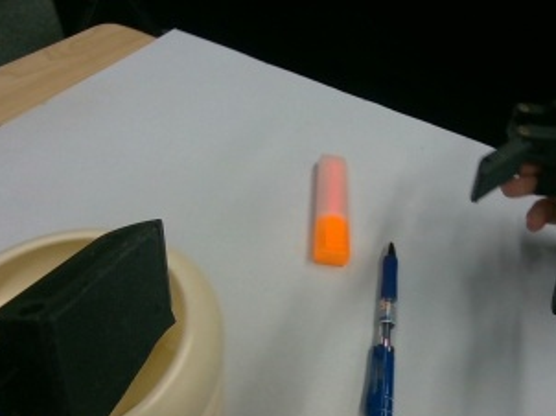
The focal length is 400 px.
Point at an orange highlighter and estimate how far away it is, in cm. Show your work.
Position in the image: (330, 227)
Edge pixels: (315, 210), (347, 210)
Size in the image = 347 - 315 = 32 px
Real size ≈ 2.5 cm
Distance = focal length × real size / size in the image = 400 × 2.5 / 32 = 31.2 cm
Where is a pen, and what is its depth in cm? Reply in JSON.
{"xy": [380, 400], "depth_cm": 23.0}
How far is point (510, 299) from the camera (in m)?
0.314
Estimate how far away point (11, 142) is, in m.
0.316
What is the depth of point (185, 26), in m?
1.249
